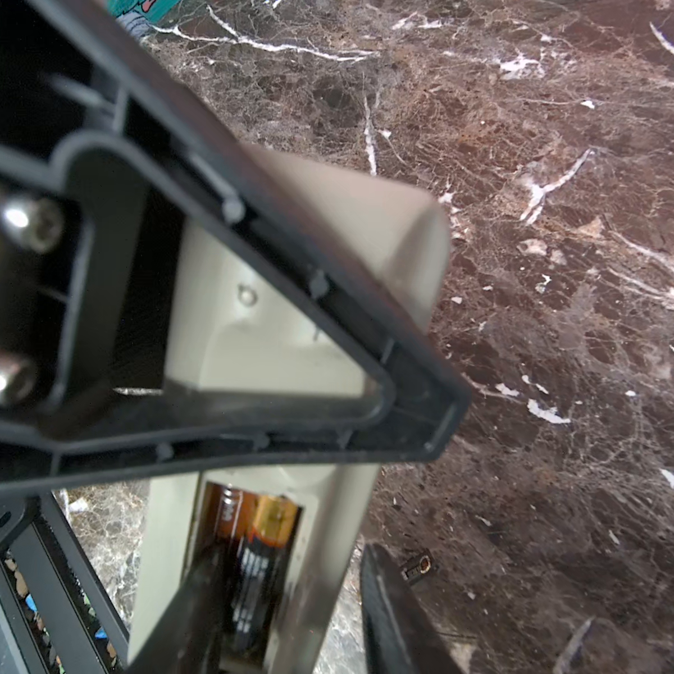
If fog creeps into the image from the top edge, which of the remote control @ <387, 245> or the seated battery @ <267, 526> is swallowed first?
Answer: The remote control.
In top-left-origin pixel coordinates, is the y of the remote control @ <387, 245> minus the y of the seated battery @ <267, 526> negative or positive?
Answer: Negative.
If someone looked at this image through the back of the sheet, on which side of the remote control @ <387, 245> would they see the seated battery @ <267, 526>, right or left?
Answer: Right.
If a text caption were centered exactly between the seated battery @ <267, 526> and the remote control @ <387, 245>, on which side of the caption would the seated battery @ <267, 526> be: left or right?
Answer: Left.
